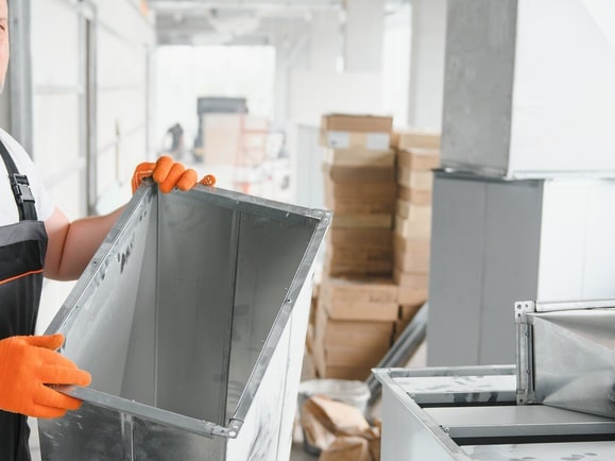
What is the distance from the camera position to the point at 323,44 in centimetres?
1650

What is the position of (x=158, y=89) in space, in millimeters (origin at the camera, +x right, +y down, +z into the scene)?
(-4704, -4448, 27075)

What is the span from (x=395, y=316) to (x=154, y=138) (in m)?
11.3

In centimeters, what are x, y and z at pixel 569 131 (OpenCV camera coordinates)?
(86, -33, 296)

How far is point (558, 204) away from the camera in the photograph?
2983mm

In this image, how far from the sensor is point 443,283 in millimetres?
3472

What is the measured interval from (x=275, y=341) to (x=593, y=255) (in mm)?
1954

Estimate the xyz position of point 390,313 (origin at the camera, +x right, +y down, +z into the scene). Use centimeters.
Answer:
(53, 54, 564)

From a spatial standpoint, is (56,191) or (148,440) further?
(56,191)

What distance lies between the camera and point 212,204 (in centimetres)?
200

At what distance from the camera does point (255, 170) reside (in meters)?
16.8

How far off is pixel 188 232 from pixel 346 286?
3695 millimetres

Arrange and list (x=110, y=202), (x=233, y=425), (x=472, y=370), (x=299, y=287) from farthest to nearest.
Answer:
(x=110, y=202)
(x=472, y=370)
(x=299, y=287)
(x=233, y=425)

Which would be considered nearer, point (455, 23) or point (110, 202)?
point (455, 23)

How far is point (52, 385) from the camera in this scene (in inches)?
52.3

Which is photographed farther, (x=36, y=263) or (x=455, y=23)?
(x=455, y=23)

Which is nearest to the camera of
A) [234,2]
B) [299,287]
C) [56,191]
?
[299,287]

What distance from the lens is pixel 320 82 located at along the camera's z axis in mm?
13494

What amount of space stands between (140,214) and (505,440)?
888 millimetres

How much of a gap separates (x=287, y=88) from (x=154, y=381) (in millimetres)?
20216

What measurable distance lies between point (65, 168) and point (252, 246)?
3.70 metres

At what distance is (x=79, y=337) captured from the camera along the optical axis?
1568 mm

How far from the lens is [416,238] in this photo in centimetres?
548
